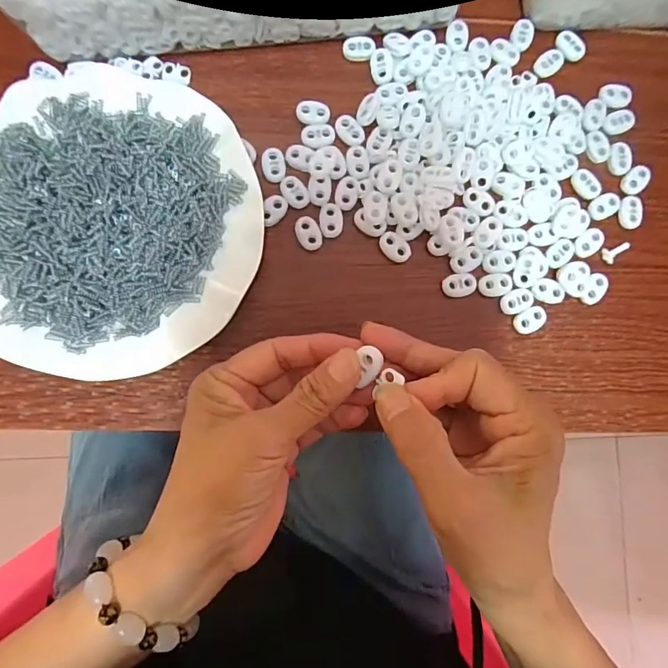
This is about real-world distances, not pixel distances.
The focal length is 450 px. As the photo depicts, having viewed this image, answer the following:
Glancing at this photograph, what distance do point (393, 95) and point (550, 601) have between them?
30.8cm

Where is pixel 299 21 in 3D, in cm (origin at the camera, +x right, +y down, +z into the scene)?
(-2.3, -20.4, 29.3)

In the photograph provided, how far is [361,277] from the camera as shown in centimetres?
30.2

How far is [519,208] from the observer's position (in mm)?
305

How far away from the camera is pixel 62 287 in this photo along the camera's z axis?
26.7 cm

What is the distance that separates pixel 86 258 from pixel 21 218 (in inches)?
1.65

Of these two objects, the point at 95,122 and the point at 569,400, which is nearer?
the point at 95,122

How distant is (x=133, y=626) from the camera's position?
0.189 m

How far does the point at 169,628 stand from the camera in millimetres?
205

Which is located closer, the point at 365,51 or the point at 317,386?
the point at 317,386

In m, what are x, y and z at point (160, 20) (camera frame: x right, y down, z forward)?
(-0.105, -0.189, 0.270)

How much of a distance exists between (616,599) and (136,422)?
969 mm

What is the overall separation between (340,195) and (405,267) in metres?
0.065

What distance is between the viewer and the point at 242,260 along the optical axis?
276mm

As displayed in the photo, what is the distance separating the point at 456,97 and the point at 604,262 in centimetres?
15.1

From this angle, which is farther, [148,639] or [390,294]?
[390,294]

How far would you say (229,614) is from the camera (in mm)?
441

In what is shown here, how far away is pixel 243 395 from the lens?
226 millimetres

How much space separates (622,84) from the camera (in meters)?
0.319

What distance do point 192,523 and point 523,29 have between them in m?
0.373

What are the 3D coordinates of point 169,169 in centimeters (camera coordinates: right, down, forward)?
(-10.1, -10.1, 27.5)

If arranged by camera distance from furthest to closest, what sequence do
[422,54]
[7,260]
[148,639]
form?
1. [422,54]
2. [7,260]
3. [148,639]

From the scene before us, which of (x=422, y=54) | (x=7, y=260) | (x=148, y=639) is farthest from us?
(x=422, y=54)
